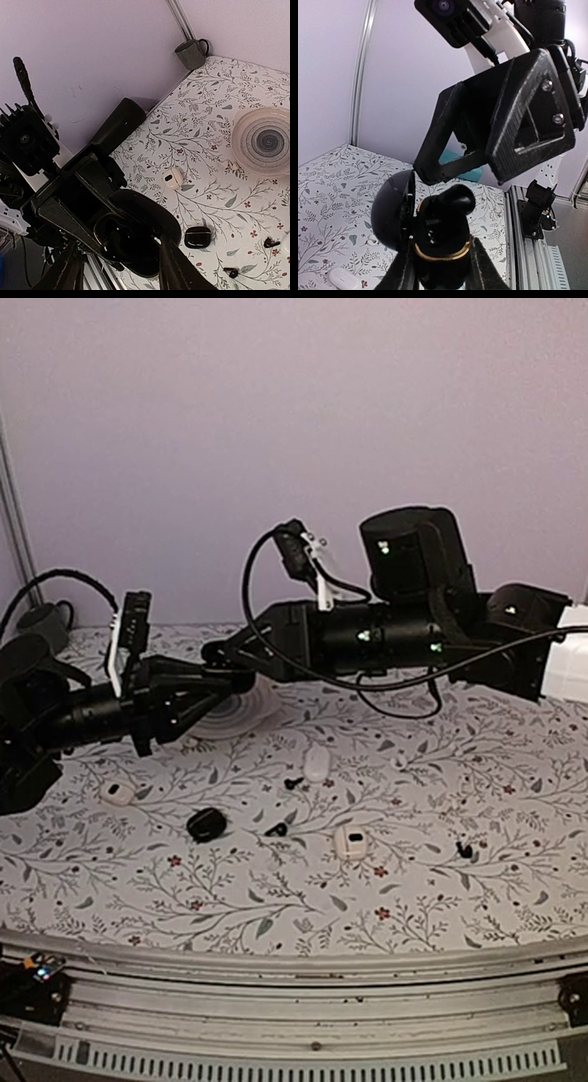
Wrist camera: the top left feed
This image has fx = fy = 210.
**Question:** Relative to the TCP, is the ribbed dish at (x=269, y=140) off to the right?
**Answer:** yes

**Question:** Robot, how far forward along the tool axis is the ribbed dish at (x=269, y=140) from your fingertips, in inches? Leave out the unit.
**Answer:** 11.0

